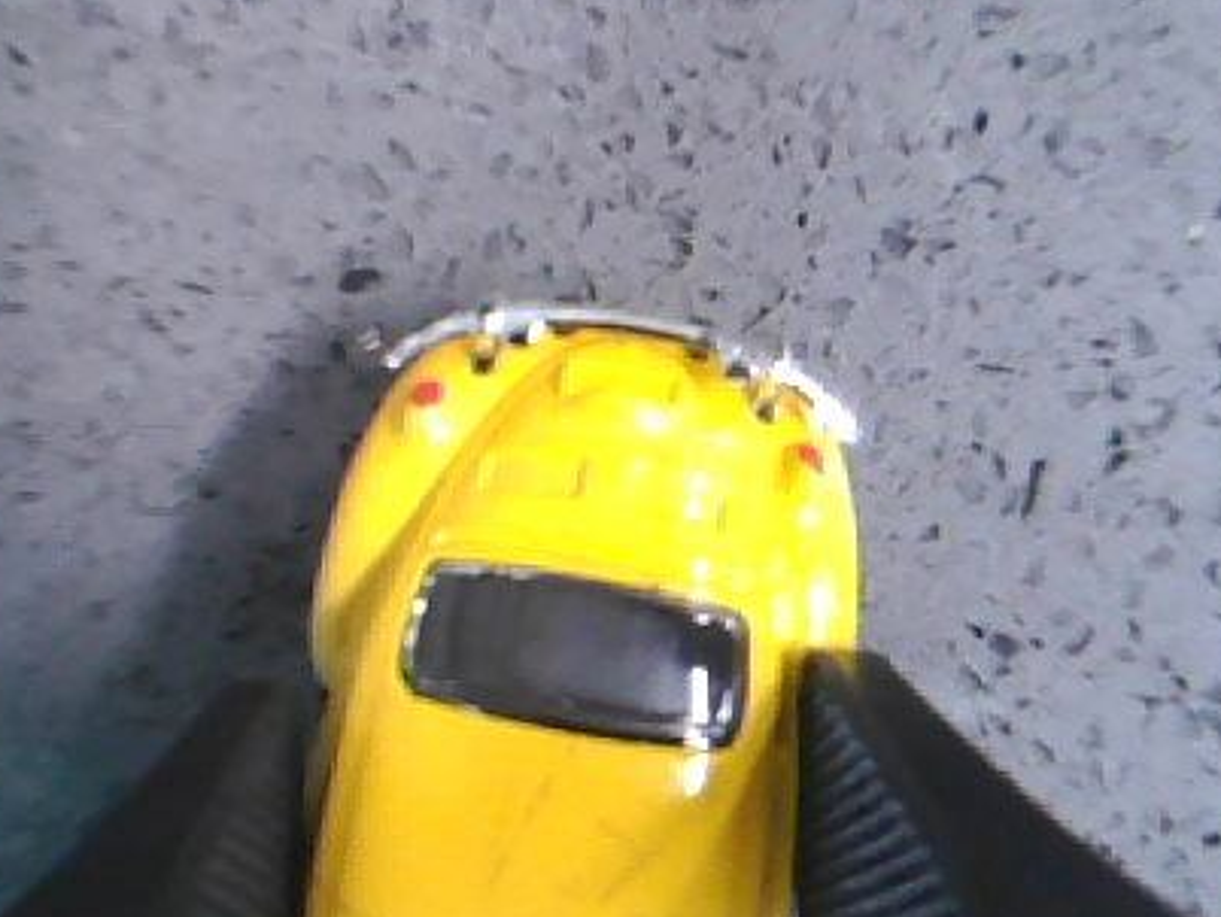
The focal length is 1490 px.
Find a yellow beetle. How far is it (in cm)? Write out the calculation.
Pixel: (590, 554)
Endpoints: (322, 730), (793, 781)
Size in the image = √((793 - 322)² + (781 - 730)²) = 474 px
Real size ≈ 3.6 cm
Distance from the camera = focal length · real size / size in the image = 1490 · 3.6 / 474 = 11.3 cm
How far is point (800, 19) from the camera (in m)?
0.148
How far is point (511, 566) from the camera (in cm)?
11.1
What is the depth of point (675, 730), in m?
0.109
